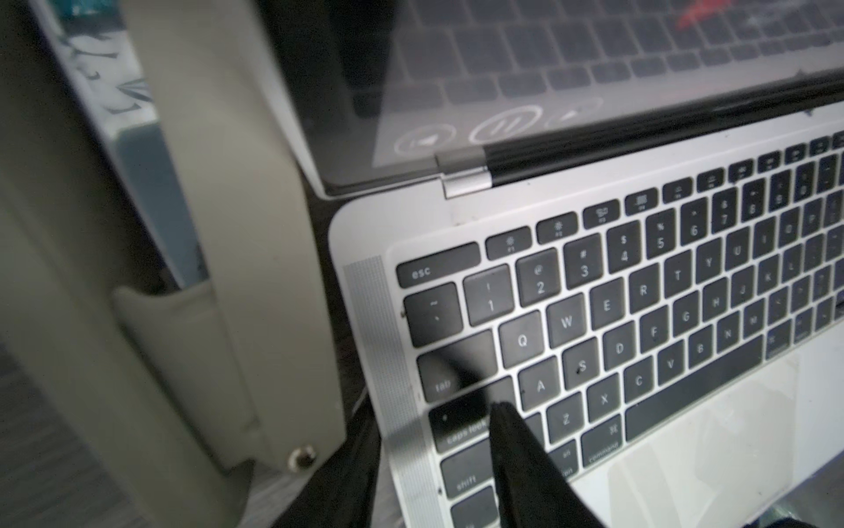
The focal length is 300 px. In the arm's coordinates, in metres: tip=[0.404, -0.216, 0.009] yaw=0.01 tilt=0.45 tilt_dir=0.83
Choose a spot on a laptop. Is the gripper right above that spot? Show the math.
Laptop: at (581, 162)
Where the gripper would land: (430, 421)
Gap right in the picture ≈ 0.053 m
Gap up in the picture ≈ 0.077 m
Picture right, in the arm's axes = (cos(yaw), sin(yaw)) = (cos(0.01), sin(0.01)) = (1.000, 0.010)
Picture up, in the arm's axes = (-sin(yaw), cos(yaw)) = (-0.010, 1.000)
Move = gap right × picture right + gap up × picture up = 0.053 × (1.000, 0.010) + 0.077 × (-0.010, 1.000) = (0.052, 0.078) m
Target = tip + move = (0.404, -0.216) + (0.052, 0.078) = (0.456, -0.138) m
Length of the move = √(0.052² + 0.078²) = 0.094 m
Lined up (within 0.02 m)? 0.094 ≥ 0.02, so no
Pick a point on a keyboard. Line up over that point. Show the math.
Keyboard: at (666, 287)
Where the gripper would land: (430, 421)
Gap right in the picture ≈ 0.097 m
Gap up in the picture ≈ 0.034 m
Picture right, in the arm's axes = (cos(yaw), sin(yaw)) = (cos(0.01), sin(0.01)) = (1.000, 0.010)
Picture up, in the arm's axes = (-sin(yaw), cos(yaw)) = (-0.010, 1.000)
Move = gap right × picture right + gap up × picture up = 0.097 × (1.000, 0.010) + 0.034 × (-0.010, 1.000) = (0.097, 0.035) m
Target = tip + move = (0.404, -0.216) + (0.097, 0.035) = (0.501, -0.181) m
Length of the move = √(0.097² + 0.035²) = 0.103 m
Lined up already (within 0.02 m)? 0.103 ≥ 0.02, so no
